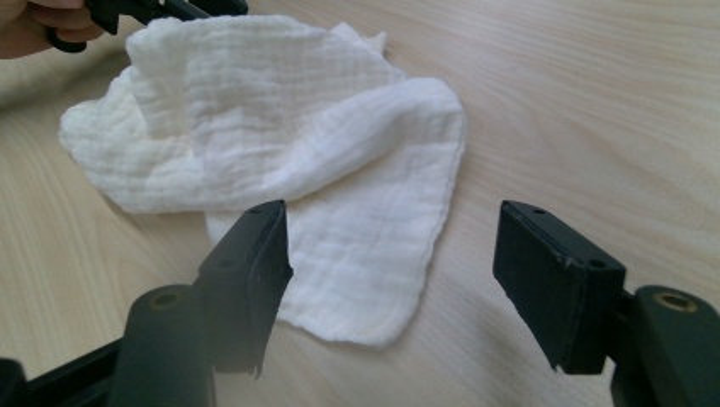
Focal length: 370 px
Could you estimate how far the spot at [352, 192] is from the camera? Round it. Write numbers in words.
seventeen centimetres
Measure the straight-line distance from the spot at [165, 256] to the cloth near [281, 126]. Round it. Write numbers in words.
eight centimetres
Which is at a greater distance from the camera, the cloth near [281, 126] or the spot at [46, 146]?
the spot at [46, 146]
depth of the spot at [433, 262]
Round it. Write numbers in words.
fourteen centimetres
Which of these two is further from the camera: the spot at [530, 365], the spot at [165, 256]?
the spot at [165, 256]
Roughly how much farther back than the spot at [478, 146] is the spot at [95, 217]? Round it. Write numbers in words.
three centimetres
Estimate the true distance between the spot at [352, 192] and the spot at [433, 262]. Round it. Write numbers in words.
five centimetres
